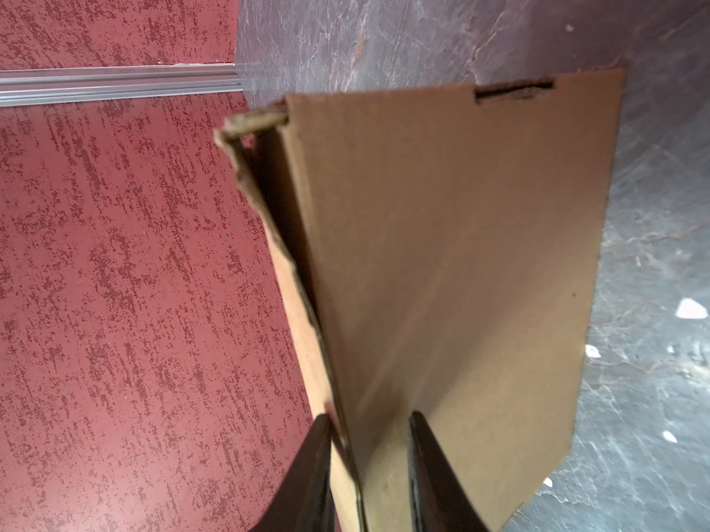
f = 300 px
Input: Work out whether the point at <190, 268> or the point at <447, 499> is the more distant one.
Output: That's the point at <190, 268>.
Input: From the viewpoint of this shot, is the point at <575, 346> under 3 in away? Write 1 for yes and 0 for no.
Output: 0
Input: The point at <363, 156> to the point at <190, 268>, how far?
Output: Best guess: 22.9 in.
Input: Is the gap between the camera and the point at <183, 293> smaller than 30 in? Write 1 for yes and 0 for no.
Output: 1
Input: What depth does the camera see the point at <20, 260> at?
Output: Depth: 18.6 in.
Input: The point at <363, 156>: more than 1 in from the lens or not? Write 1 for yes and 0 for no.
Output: 1
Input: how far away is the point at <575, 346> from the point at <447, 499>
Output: About 5.1 in, straight-line.
